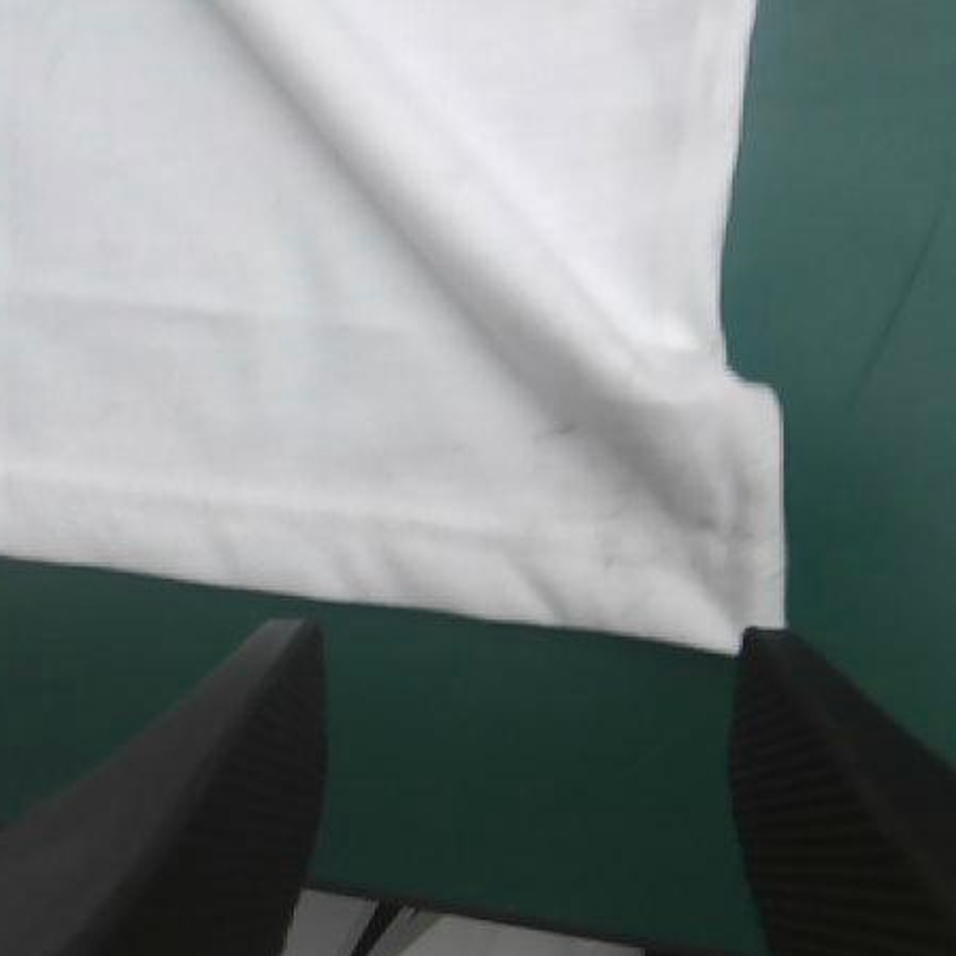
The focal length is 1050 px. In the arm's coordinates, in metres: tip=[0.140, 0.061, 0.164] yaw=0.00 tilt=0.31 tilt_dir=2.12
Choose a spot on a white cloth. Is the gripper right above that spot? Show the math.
White cloth: at (267, 275)
Where the gripper would land: (595, 545)
Error right in the picture ~ -0.067 m
Error up in the picture ~ 0.051 m
Picture right, in the arm's axes = (cos(yaw), sin(yaw)) = (cos(0.00), sin(0.00)) = (1.000, 0.000)
Picture up, in the arm's axes = (-sin(yaw), cos(yaw)) = (0.000, 1.000)
Move = error right * picture right + error up * picture up = -0.067 * (1.000, 0.000) + 0.051 * (0.000, 1.000) = (-0.067, 0.051) m
New position = tip + move = (0.140, 0.061) + (-0.067, 0.051) = (0.073, 0.112) m
Distance to move = sqrt((-0.067)**2 + 0.051**2) = 0.084 m
Lined up (within 0.02 m)? 0.084 >= 0.02, so no
